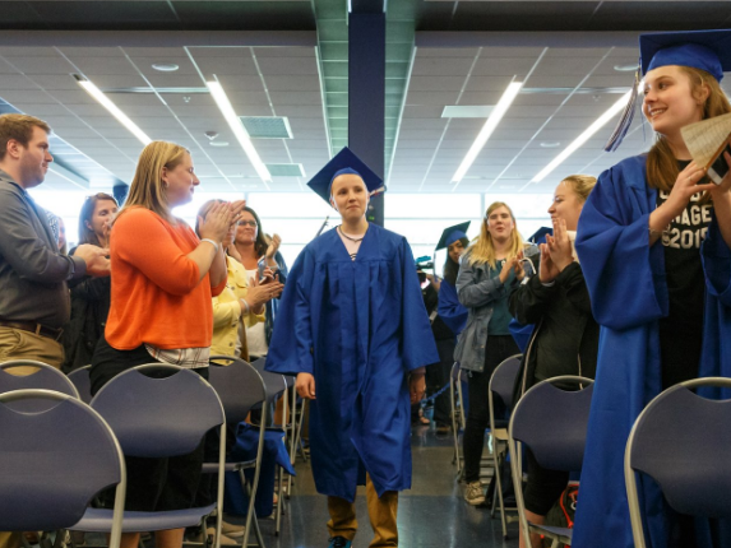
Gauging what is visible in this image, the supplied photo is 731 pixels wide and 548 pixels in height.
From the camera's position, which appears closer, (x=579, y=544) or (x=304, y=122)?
(x=579, y=544)

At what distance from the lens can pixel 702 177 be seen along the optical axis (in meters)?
1.64

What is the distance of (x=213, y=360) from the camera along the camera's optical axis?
11.8 ft

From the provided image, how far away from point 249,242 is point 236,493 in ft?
6.23

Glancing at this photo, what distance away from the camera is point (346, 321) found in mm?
3314

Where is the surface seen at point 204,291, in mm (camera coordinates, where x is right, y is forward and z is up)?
(-541, 2753, -58)

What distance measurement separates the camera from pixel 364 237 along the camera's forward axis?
11.2 ft

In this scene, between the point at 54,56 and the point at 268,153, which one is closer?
the point at 54,56

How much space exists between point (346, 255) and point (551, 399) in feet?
3.81

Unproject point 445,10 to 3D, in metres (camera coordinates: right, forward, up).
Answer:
(0.71, 7.30, 2.33)

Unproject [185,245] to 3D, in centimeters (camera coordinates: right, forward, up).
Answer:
(-59, 270, 9)

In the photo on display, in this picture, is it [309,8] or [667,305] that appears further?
[309,8]

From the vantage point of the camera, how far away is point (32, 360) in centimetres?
262

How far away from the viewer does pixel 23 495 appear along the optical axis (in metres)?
1.71

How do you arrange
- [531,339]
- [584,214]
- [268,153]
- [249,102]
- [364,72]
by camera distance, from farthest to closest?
[268,153] > [249,102] > [364,72] > [531,339] > [584,214]

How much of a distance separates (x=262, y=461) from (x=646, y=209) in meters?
2.13

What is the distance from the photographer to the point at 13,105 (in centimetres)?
998

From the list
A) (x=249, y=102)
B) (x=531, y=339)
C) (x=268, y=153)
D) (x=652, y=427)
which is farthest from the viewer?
(x=268, y=153)

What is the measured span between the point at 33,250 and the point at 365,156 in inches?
188

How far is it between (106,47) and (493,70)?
3794mm

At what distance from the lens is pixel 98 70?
27.3 feet

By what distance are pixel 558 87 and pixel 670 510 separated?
7750mm

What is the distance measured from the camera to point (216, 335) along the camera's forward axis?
3995mm
